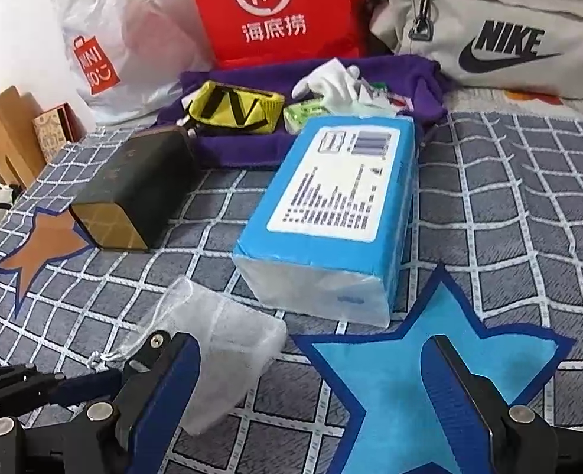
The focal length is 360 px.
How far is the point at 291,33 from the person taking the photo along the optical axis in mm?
452

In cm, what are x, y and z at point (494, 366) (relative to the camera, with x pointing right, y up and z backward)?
(10.9, -7.0, -16.7)

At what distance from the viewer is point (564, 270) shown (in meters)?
0.193

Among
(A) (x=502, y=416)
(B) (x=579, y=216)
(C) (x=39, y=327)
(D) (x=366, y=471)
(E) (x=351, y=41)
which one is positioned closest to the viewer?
(A) (x=502, y=416)

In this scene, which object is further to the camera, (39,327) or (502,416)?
(39,327)

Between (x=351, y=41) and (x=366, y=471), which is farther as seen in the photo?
(x=351, y=41)

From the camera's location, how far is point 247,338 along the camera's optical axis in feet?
0.735

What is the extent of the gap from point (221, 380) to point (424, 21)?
1.492 ft

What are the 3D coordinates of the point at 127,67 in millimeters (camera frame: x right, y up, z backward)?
(-248, 253, -463)

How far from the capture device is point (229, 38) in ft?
1.586

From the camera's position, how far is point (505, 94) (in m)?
0.385

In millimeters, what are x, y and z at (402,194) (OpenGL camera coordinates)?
(69, 26, -217)

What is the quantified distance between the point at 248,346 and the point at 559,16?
50.4 cm

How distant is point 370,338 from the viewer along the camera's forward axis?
20.7cm

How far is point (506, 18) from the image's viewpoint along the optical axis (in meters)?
0.326

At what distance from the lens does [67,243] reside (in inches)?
14.05

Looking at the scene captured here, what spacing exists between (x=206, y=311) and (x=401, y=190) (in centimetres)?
15.5

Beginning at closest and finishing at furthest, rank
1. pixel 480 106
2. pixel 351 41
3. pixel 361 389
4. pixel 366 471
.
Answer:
pixel 366 471
pixel 361 389
pixel 480 106
pixel 351 41

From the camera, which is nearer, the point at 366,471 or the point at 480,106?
the point at 366,471

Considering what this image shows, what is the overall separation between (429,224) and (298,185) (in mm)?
104

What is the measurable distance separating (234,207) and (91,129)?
766 millimetres

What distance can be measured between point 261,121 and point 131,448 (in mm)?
368

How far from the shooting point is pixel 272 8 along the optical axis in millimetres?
429
